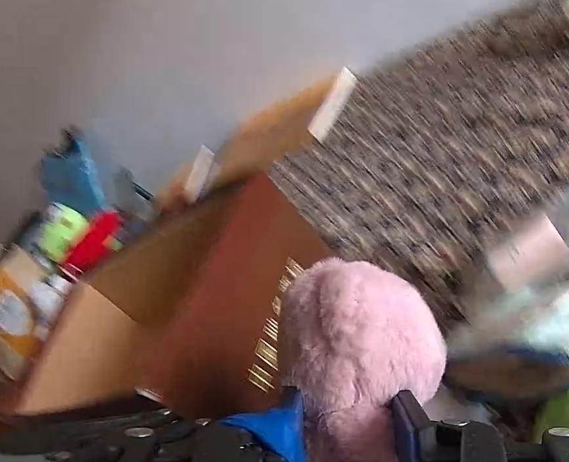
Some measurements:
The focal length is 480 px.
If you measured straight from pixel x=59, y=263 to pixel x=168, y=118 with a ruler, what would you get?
42.1 cm

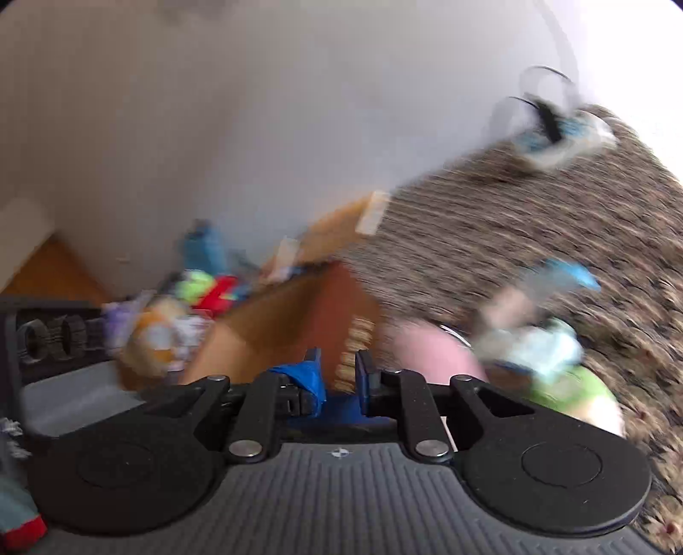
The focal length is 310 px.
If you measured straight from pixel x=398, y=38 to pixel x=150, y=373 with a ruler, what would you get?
142.9 cm

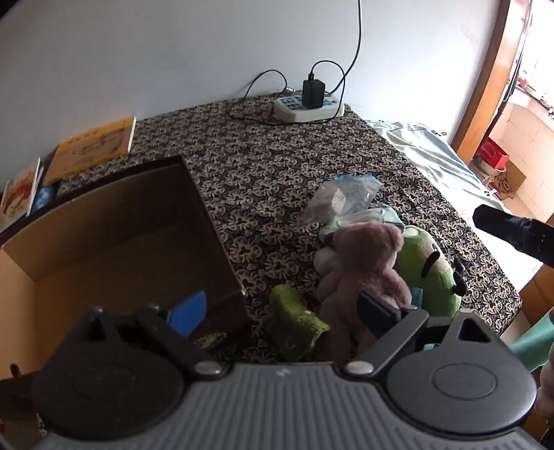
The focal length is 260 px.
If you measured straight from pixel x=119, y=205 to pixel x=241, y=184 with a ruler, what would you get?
22.2 cm

